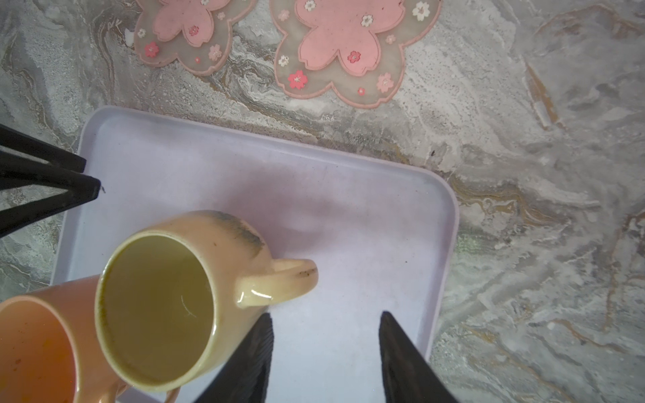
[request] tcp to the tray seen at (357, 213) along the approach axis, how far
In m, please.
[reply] 0.108 m in the pointing direction.
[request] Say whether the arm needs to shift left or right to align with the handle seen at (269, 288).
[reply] Left, as far as I can tell.
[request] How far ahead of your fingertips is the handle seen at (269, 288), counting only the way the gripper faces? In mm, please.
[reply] 25 mm forward.
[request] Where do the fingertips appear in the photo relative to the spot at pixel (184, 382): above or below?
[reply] The fingertips appear above the spot at pixel (184, 382) in the photo.
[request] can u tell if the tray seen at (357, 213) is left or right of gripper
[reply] Confirmed: right.
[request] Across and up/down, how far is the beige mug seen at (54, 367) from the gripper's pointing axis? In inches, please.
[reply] You'd move 8.2 in left and 4.1 in down.
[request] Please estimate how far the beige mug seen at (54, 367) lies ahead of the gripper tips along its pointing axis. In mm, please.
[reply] Still 43 mm.
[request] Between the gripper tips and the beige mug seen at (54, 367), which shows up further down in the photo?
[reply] The beige mug seen at (54, 367) is further down in the photo.
